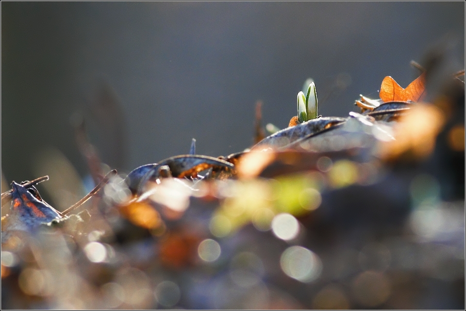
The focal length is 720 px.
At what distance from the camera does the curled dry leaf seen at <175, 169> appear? 334 millimeters
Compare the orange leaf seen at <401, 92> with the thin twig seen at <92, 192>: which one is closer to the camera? the thin twig
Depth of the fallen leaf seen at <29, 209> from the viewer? 346 millimeters
